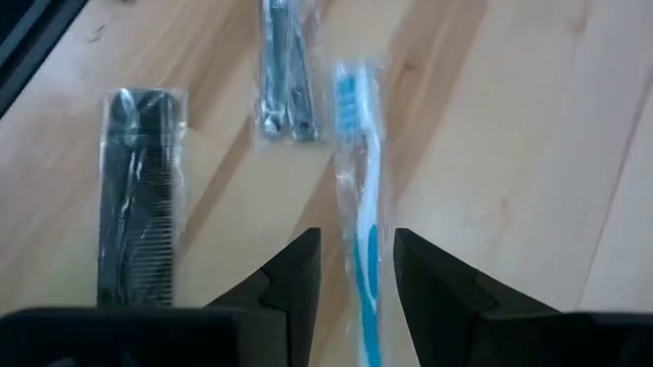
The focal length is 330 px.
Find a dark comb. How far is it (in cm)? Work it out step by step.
Pixel: (138, 208)
Edge pixels: (101, 197), (174, 199)
Size in pixels = sqrt((174 - 101)^2 + (199 - 197)^2) = 73 px
Actual size: about 3.1 cm
Distance = focal length * actual size / size in pixels = 330 * 3.1 / 73 = 14.0 cm
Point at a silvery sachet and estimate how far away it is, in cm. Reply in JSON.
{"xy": [284, 70], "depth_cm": 15.9}
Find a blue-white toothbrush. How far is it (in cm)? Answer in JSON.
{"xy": [371, 176], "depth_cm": 14.7}
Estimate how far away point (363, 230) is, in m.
0.143
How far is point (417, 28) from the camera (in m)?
0.170
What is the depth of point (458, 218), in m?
0.156
